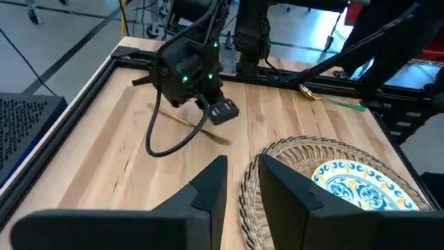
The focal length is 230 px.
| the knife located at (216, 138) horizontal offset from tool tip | 2.7 cm to the left. |
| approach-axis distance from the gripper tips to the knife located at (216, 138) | 35.4 cm. |
